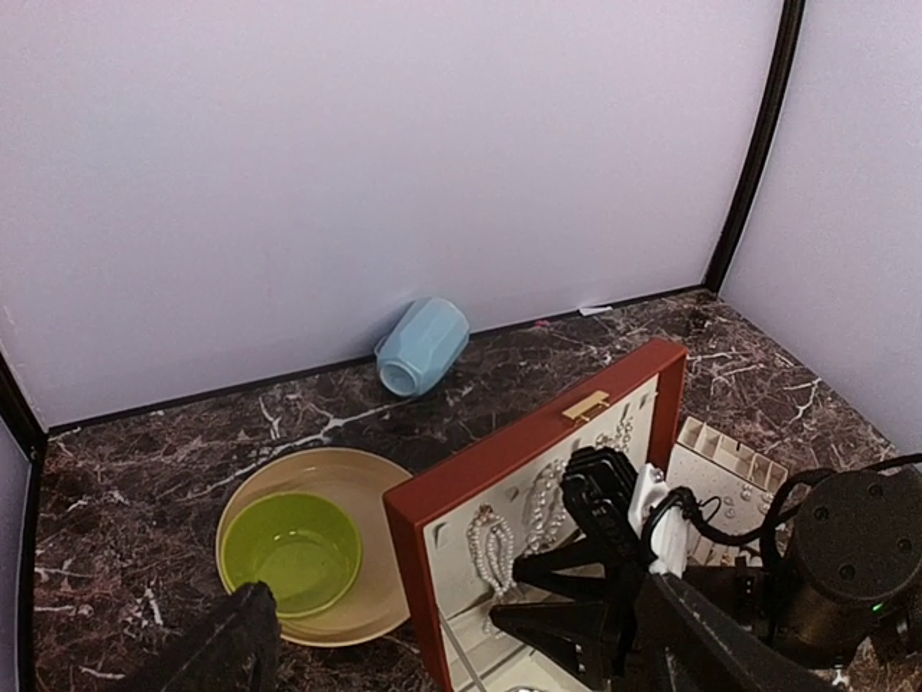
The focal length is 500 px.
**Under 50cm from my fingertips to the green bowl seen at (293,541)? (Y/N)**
Y.

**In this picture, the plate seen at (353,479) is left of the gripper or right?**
Left.

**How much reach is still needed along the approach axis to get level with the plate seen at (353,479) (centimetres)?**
30.5cm.

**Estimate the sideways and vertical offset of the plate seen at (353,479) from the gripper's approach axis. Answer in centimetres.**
9.6cm to the left, then 21.4cm down.

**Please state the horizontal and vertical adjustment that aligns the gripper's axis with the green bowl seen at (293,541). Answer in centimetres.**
13.8cm to the left, then 22.3cm down.

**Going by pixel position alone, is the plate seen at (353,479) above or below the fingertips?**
Above.

